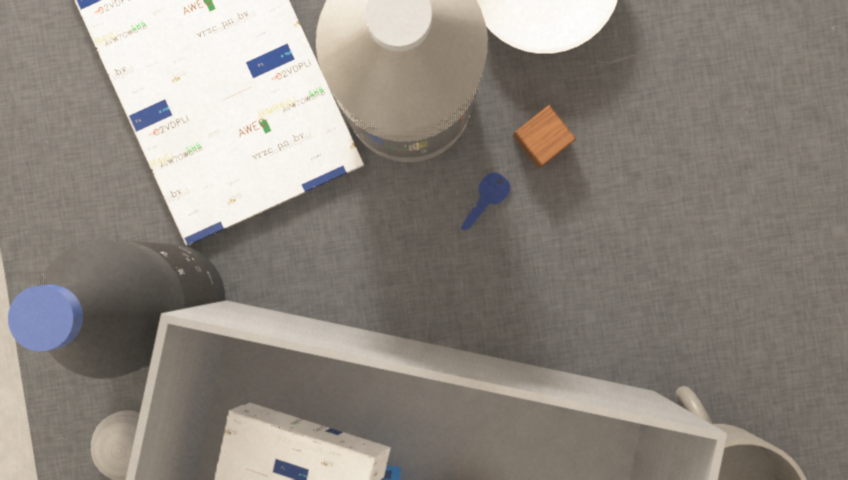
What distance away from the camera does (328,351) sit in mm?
678

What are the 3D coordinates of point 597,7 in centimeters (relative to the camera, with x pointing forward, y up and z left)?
(88.2, 15.7, -11.7)

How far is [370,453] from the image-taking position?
749mm

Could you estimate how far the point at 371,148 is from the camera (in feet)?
2.886

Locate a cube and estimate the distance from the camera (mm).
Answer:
(543, 137), 870 mm

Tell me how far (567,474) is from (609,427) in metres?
0.043

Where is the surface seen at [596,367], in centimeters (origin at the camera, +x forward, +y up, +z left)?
(89.7, -8.8, -11.8)

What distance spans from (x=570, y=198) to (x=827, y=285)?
18.6cm

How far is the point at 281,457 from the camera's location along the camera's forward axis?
2.493 ft

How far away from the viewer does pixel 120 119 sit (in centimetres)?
90.0

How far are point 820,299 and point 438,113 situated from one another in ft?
1.211

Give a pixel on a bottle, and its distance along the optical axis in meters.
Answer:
(403, 70), 0.624 meters

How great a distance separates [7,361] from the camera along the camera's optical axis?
1.801 meters

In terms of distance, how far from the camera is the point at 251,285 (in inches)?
35.36

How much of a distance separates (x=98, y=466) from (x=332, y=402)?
0.525 feet

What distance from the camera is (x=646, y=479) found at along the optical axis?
83.6 cm
